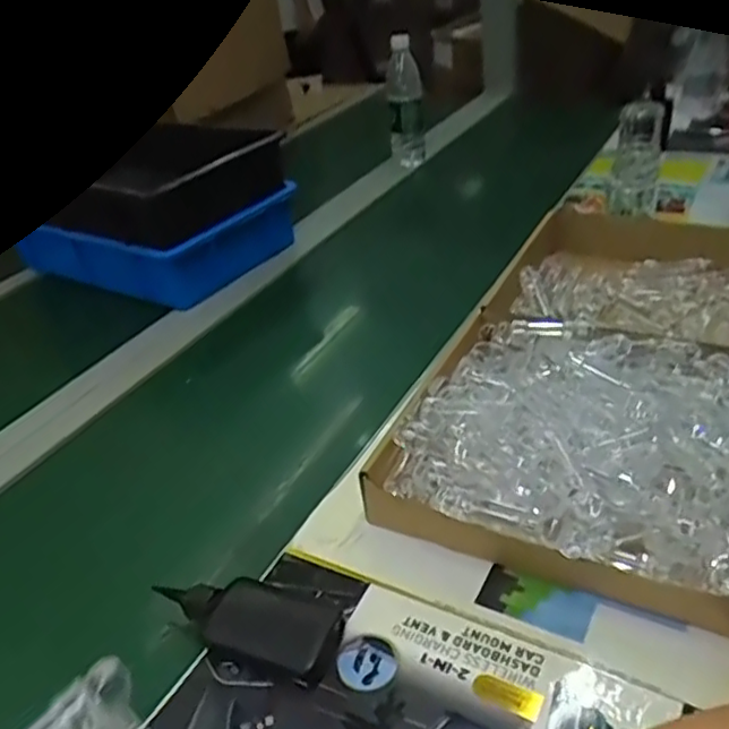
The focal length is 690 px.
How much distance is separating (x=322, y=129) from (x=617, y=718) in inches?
52.80

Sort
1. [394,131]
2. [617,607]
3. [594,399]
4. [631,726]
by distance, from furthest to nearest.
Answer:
1. [394,131]
2. [594,399]
3. [617,607]
4. [631,726]

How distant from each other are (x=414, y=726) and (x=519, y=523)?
145 mm

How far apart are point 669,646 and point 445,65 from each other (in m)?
2.049

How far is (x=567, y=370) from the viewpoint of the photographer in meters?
0.579

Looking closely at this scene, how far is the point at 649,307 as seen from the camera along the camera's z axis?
785 mm

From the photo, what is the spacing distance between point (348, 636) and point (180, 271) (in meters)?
0.572

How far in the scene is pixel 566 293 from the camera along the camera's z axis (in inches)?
32.48

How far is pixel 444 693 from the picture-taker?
44.2cm

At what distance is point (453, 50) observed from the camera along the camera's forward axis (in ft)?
6.901

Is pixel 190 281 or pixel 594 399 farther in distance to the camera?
pixel 190 281

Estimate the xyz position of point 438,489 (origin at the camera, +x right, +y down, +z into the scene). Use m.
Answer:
(0.056, 0.094, 0.520)

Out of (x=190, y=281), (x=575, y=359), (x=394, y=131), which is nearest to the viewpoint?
(x=575, y=359)

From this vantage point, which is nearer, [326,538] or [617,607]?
[617,607]

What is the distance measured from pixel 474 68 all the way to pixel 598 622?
6.200 feet

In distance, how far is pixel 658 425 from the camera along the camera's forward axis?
51.0cm

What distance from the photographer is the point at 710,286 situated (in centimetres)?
78.5

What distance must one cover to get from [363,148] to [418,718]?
4.009 feet

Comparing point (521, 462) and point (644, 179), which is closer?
point (521, 462)

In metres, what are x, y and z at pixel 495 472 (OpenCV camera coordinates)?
(0.095, 0.079, 0.503)

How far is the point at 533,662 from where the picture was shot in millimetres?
452

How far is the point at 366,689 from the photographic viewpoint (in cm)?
44.7

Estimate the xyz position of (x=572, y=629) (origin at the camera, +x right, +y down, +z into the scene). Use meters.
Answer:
(0.141, 0.180, 0.469)
